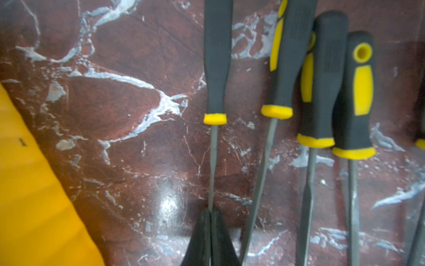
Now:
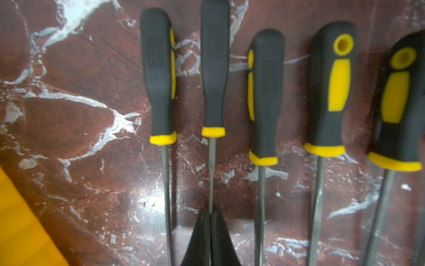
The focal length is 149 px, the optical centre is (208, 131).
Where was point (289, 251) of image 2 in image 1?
[331, 241]
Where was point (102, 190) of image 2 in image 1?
[141, 174]
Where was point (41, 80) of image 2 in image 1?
[88, 59]
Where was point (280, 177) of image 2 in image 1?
[325, 163]
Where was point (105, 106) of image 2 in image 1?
[152, 87]
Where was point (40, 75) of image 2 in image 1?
[88, 53]
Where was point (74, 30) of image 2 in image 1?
[127, 11]
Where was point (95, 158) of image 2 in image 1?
[137, 140]
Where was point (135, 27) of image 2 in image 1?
[189, 9]
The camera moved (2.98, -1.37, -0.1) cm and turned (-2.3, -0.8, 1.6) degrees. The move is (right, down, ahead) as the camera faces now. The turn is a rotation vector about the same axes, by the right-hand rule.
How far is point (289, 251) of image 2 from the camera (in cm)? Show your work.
Match in image 1: (331, 241)
Lens distortion: small, but non-square pixels can throw off triangulation
Depth ≈ 10.0 cm
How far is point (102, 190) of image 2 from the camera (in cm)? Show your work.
Match in image 1: (141, 174)
Lens distortion: small
Corrected for the turn = (141, 174) rotated by (2.3, 0.8, -1.6) degrees = (145, 169)
Shift in x = 145 - 102 = 43 px
Pixels from centre = 145 - 208 = -63 px
Depth = (focal length * move right - pixels from centre * move ahead) / shift = (149 * 2.98 - (-63) * (-0.1)) / 43 = (444.02 - 6.3) / 43 = 437.72 / 43 = 10.2 cm
